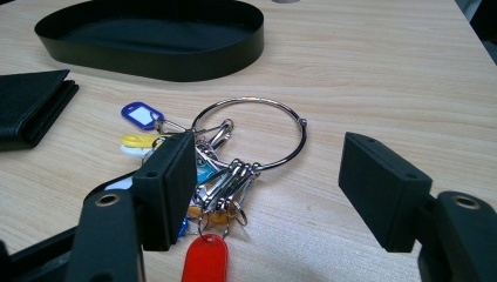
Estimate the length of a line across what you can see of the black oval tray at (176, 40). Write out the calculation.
Real span ≈ 25.0 cm
Edge pixels: (41, 41), (263, 41)
Span in pixels = 263 − 41 = 222 px
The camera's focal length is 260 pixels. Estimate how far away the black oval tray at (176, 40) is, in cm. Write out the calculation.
Depth = focal length × real span ÷ span in pixels = 260 × 25.0 ÷ 222 = 29.3 cm
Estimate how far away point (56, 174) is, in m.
0.177
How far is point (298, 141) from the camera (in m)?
0.186
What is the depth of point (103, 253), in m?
0.051
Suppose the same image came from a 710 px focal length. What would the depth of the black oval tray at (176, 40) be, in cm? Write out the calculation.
Depth = focal length × real span ÷ span in pixels = 710 × 25.0 ÷ 222 = 80.0 cm
